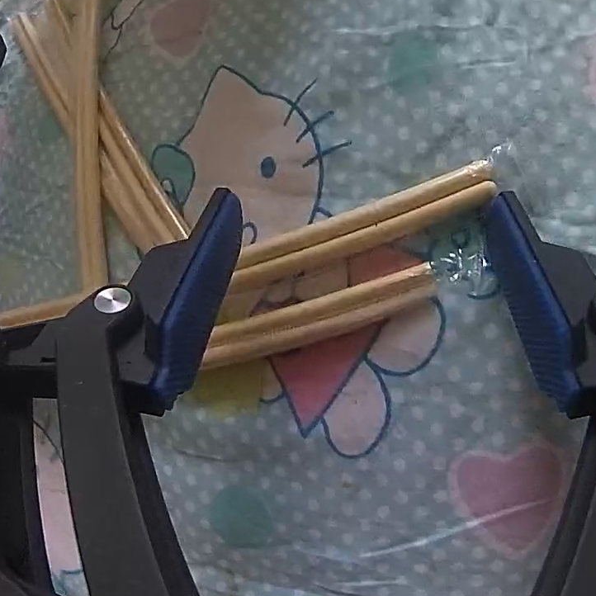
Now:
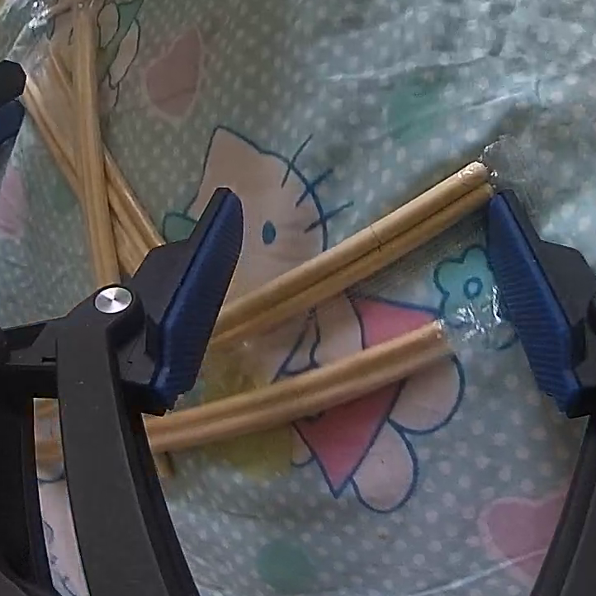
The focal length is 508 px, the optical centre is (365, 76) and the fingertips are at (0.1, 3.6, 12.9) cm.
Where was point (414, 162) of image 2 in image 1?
[414, 110]
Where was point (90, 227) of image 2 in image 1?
[76, 157]
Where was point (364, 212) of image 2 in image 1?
[362, 154]
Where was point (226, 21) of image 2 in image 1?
out of view
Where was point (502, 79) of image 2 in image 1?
[495, 45]
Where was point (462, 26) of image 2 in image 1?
out of view
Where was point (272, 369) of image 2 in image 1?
[252, 301]
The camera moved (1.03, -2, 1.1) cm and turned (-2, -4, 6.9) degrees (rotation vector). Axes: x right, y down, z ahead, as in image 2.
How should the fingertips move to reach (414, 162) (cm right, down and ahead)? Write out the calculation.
In image 1: (414, 110)
Lens distortion: small
With the camera's turn undone = (414, 110) rotated by (2, 4, -6.9) degrees = (453, 84)
Parallax in y = 84 - 162 = -78 px
Pixels from centre = 84 - 76 = 8 px
Depth = (focal length * move down - pixels from centre * move ahead) / parallax = (508 * (-2) - 8 * 1.1) / (-78) = (-1016 - 8.8) / (-78) = -1024.8 / (-78) = 13.1 cm
Right of the camera = (x - centre x) * depth / focal length = (414 - 365) * 13.1 / 508 = 1.3 cm
Down from the camera = (y - centre y) * depth / focal length = (162 - 76) * 13.1 / 508 = 2.2 cm
From the fingertips = (right, down, depth) - fingertips = (1.3, 2.2, 13.1) - (0.1, 3.6, 12.9) = (1.2, -1.4, 0.2) cm
Between the fingers? maybe
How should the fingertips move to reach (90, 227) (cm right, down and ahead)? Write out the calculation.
In image 1: (76, 157)
Lens distortion: too large to triangulate
Depth by eye ~ 16.2 cm
Right of the camera ~ -10.2 cm
Down from the camera ~ 5.6 cm
From the fingertips = (right, down, depth) - fingertips = (-10.2, 5.6, 16.2) - (0.1, 3.6, 12.9) = (-10.3, 2.0, 3.3) cm
Between the fingers? no
